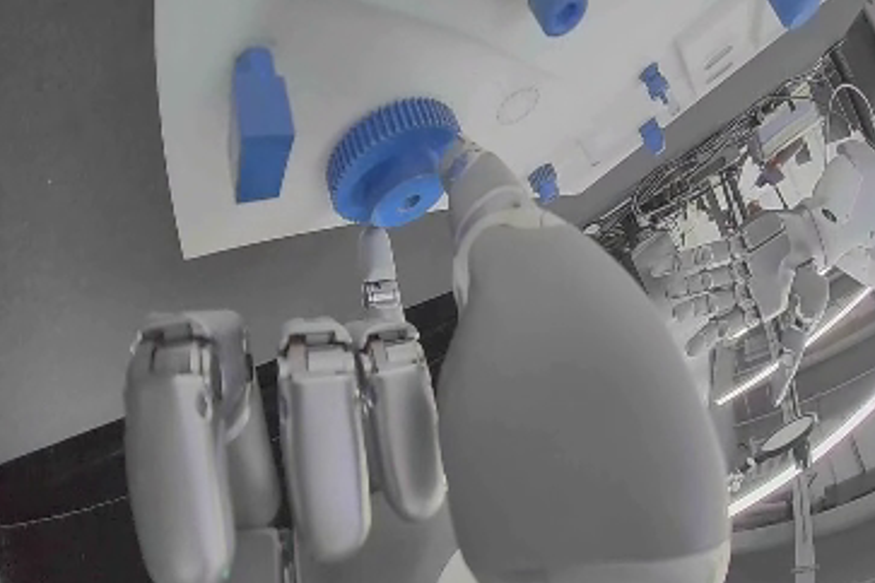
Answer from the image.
nearer of the blue block near x=266, y=133 and the large blue gear near x=382, y=169 - The blue block.
the blue block near x=266, y=133 tip-to-tip length - 3.2 centimetres.
